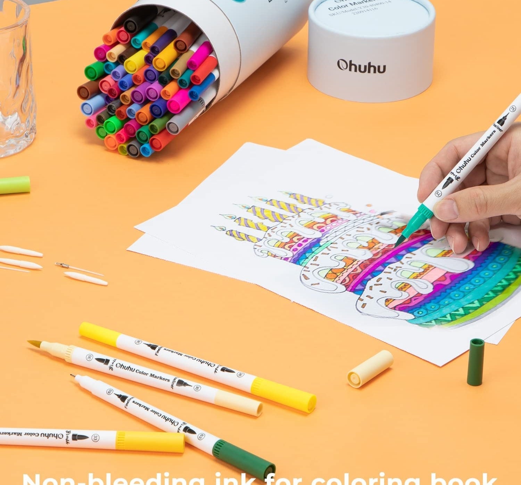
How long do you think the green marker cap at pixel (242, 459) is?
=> Roughly 36 mm.
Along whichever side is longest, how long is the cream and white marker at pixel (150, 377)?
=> 142 mm end to end.
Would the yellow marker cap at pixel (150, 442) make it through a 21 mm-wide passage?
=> yes
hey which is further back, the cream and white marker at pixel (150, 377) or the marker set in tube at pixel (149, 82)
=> My answer is the marker set in tube.
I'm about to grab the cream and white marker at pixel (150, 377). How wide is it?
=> About 10 mm across.
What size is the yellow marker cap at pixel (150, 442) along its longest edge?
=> 38 mm.
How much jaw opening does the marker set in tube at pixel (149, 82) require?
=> 94 mm or so.
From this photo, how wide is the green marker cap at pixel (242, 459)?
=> The green marker cap at pixel (242, 459): about 10 mm.
